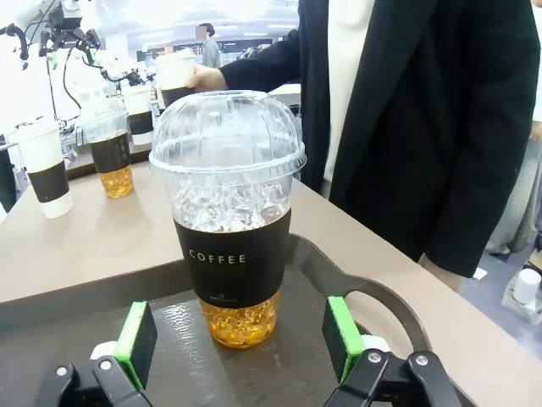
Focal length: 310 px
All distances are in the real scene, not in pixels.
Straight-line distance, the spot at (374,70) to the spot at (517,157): 20.4 centimetres.
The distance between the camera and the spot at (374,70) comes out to 33.4 centimetres.
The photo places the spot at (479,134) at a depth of 29.4 centimetres.
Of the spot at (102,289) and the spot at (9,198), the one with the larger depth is the spot at (9,198).
